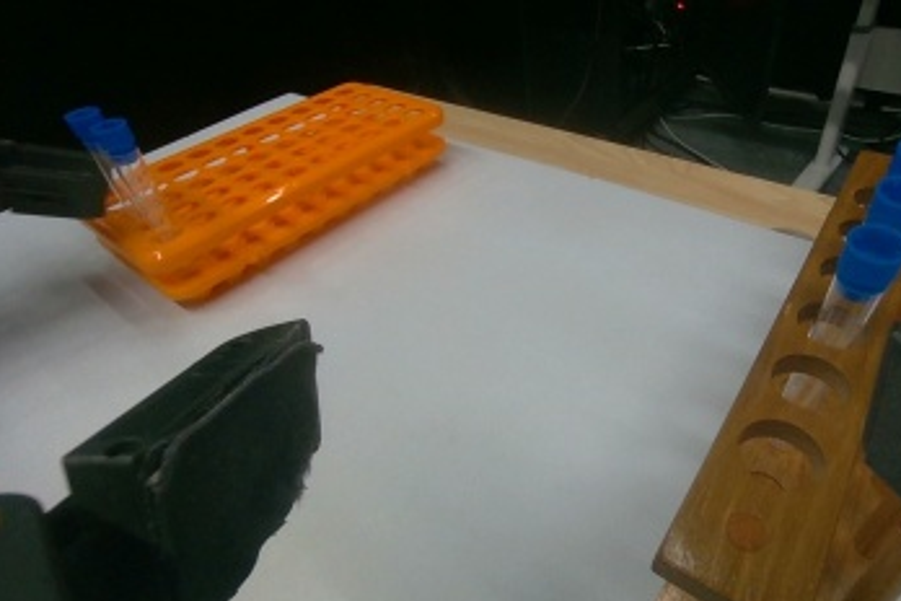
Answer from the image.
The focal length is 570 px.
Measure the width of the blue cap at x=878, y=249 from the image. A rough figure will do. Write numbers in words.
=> fifteen millimetres
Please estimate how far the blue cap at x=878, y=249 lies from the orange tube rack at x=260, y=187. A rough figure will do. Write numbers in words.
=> three hundred fifty-nine millimetres
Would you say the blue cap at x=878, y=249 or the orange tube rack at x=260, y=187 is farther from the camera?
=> the orange tube rack
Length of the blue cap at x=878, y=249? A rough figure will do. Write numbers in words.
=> twenty-one millimetres
